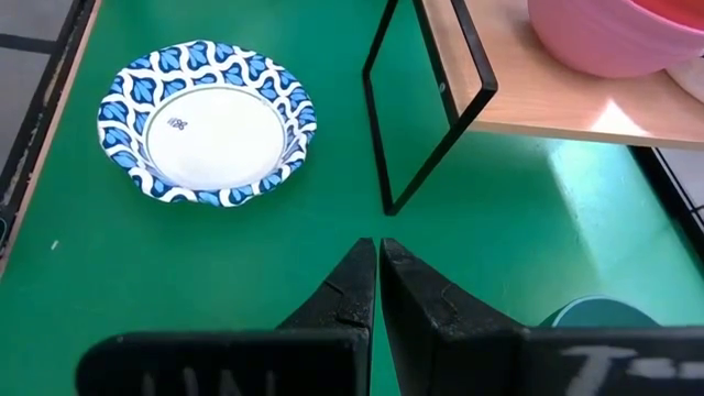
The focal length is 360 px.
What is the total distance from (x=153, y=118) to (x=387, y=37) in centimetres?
32.5

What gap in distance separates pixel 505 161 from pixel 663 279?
22.4cm

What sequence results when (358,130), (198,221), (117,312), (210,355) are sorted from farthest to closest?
1. (358,130)
2. (198,221)
3. (117,312)
4. (210,355)

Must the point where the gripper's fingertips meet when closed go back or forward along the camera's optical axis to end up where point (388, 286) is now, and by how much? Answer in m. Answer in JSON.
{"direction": "back", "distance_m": 0.019}

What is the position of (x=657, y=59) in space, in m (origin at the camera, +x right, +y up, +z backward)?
(0.222, 0.098, -0.257)

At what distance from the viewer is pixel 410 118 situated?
44.0 cm

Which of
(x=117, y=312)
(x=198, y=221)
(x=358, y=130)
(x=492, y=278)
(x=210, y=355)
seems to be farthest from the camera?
(x=358, y=130)

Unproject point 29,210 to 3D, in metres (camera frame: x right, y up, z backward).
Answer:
(-0.258, -0.012, -0.286)

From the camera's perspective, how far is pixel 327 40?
18.51 inches

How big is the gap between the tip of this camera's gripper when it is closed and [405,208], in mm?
270

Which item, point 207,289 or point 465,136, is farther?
point 465,136

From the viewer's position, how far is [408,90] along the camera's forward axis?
463 mm

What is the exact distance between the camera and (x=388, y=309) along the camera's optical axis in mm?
91

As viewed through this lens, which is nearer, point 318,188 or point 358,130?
point 318,188

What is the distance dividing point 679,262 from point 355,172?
0.411 m

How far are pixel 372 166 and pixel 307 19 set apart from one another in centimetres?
23.9

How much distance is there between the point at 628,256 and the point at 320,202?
367 millimetres

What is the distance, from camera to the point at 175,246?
0.985 ft

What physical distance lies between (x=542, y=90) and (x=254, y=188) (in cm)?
24.3

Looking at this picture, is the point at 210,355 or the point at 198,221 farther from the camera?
the point at 198,221

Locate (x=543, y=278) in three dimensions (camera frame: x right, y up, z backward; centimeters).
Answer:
(20.3, -8.7, -37.4)

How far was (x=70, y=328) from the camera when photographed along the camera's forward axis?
0.840 ft

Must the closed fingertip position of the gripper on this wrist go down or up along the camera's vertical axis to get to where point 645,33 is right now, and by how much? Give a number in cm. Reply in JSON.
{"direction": "up", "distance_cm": 12.4}

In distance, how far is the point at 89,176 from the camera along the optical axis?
12.22 inches

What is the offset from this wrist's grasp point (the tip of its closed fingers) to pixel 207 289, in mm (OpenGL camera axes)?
(-126, -58, -181)

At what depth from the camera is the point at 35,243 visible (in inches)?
10.85

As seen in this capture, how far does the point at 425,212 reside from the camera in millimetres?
378
